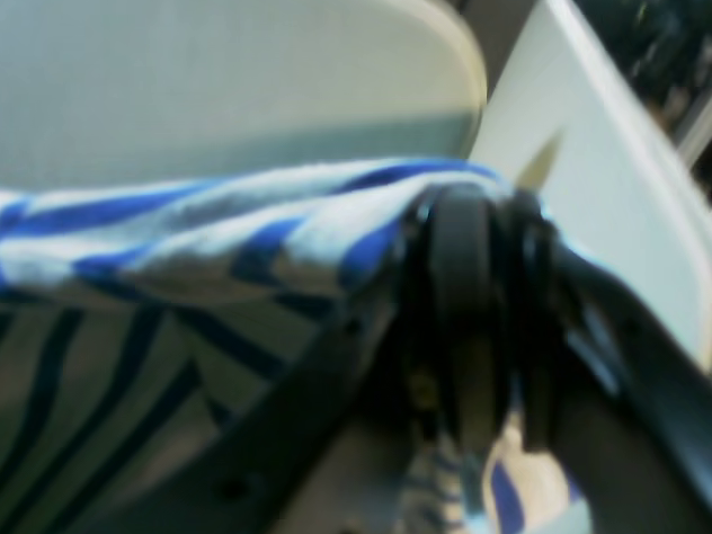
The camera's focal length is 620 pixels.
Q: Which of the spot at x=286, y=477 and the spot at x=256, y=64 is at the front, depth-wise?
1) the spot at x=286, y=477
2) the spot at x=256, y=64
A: 1
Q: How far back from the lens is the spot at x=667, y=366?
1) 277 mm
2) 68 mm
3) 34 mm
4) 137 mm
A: 2
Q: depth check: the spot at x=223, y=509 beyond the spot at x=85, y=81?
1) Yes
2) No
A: 2
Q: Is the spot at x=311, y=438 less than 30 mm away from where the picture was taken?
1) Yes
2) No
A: 2
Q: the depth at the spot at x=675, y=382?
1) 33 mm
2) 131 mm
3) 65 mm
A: 3
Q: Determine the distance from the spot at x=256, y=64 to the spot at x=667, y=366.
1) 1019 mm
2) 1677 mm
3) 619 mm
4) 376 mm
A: 4
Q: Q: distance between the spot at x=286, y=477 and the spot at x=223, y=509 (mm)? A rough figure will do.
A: 6 mm
